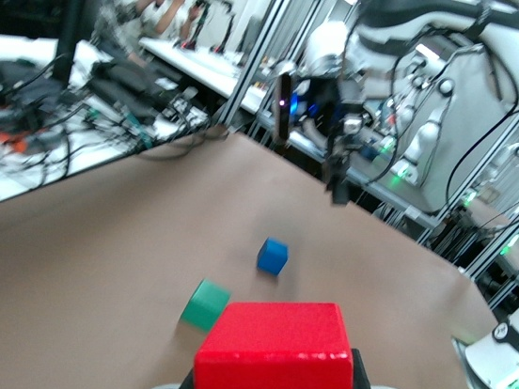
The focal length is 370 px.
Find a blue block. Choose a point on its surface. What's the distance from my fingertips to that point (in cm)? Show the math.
Where the fingertips would meet: pixel (280, 367), depth ≈ 16.4 cm
Blue block: pixel (273, 257), depth ≈ 74.8 cm
Ahead = object depth - fingertip depth = 74.8 - 16.4 = 58.4 cm
Right of the fingertips ≈ -5.2 cm
Down from the fingertips ≈ -0.4 cm
Distance = √(ahead² + right² + down²) = √(58.4² + (-5.2)² + (-0.4)²) = 58.6 cm
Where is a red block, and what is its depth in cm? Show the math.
Pixel: (275, 361)
Edges: (195, 376), (352, 376)
Apparent size = 352 - 195 = 157 px
True size ≈ 4.9 cm
Distance from the camera = focal length · true size / apparent size = 370 · 4.9 / 157 = 11.5 cm
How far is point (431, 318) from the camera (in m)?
1.012
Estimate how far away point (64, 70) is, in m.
0.870
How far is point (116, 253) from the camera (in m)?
0.583
